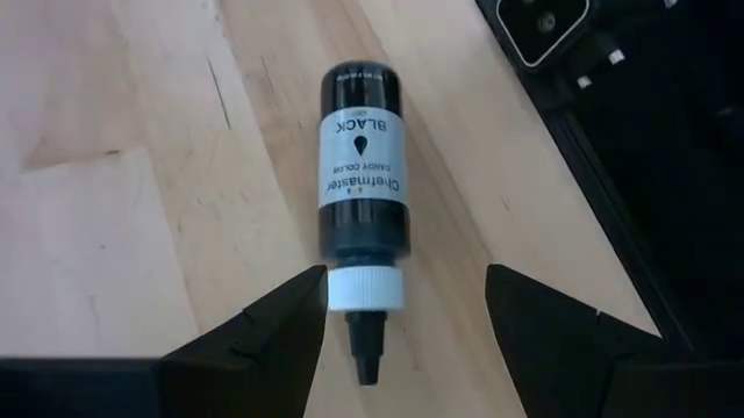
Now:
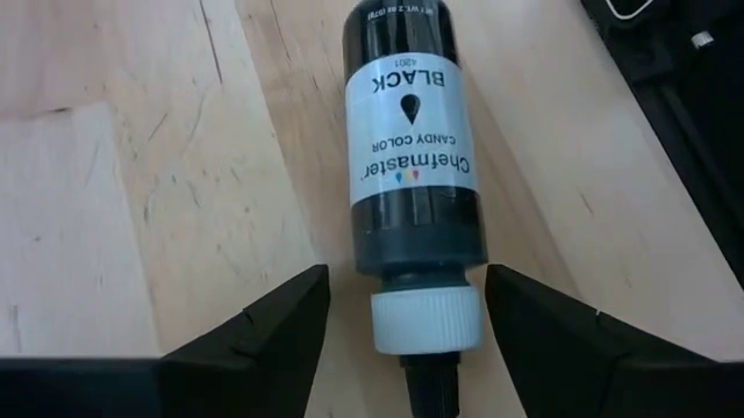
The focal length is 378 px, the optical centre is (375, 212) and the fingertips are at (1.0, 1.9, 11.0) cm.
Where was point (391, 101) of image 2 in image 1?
[348, 139]
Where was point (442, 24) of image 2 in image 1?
[386, 86]
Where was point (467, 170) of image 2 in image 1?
[397, 188]
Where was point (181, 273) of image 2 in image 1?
[208, 270]
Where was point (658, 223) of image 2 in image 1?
[558, 218]
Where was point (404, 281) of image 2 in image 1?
[349, 261]
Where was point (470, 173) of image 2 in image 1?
[399, 191]
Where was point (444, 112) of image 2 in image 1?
[384, 148]
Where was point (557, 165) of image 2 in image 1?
[480, 177]
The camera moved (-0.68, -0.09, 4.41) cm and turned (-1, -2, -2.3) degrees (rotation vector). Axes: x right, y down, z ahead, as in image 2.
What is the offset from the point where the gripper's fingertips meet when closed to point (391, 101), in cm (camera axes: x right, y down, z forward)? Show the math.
Match in image 1: (348, 139)
Lens distortion: small
Corrected for the turn = (348, 139) rotated by (1, 2, 2.3) degrees = (364, 132)
Disparity in y = 132 - 101 = 31 px
Pixels from centre = 132 - 212 = -80 px
Depth = (focal length * move down - pixels from centre * move ahead) / disparity = (378 * (-0.09) - (-80) * 4.41) / 31 = (-34.02 - (-352.8)) / 31 = 318.78 / 31 = 10.3 cm
Right of the camera = (x - centre x) * depth / focal length = (391 - 375) * 10.3 / 378 = 0.4 cm
Down from the camera = (y - centre y) * depth / focal length = (101 - 212) * 10.3 / 378 = -3.0 cm
Offset = (right, down, depth) - fingertips = (0.4, -3.0, 10.3) - (1.0, 1.9, 11.0) = (-0.6, -4.9, -0.7) cm
Is that point where the fingertips would close? no
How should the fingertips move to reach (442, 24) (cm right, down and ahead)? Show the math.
Match in image 1: (386, 86)
Lens distortion: small
Corrected for the turn = (386, 86) rotated by (1, 2, 2.3) degrees = (405, 79)
Disparity in y = 79 - 24 = 55 px
Pixels from centre = 79 - 212 = -133 px
Depth = (focal length * move down - pixels from centre * move ahead) / disparity = (378 * (-0.09) - (-133) * 4.41) / 55 = (-34.02 - (-586.53)) / 55 = 552.51 / 55 = 10.0 cm
Right of the camera = (x - centre x) * depth / focal length = (442 - 375) * 10.0 / 378 = 1.8 cm
Down from the camera = (y - centre y) * depth / focal length = (24 - 212) * 10.0 / 378 = -5.0 cm
Offset = (right, down, depth) - fingertips = (1.8, -5.0, 10.0) - (1.0, 1.9, 11.0) = (0.8, -6.9, -1.0) cm
Is that point where the fingertips would close? no
